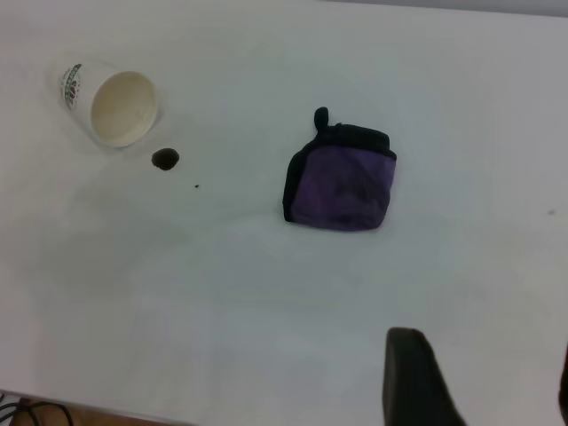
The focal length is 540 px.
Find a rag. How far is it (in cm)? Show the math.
Location: (341, 182)
Edges: (289, 162), (392, 180)
Size in pixels = sqrt((392 - 289)**2 + (180 - 162)**2) = 105 px
Real size ~ 11.2 cm
Distance = focal length * real size / size in pixels = 540 * 11.2 / 105 = 57.6 cm
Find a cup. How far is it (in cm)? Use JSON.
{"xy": [111, 105], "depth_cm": 61.6}
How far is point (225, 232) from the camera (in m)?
0.554
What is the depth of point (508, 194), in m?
0.562
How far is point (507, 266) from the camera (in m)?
0.518
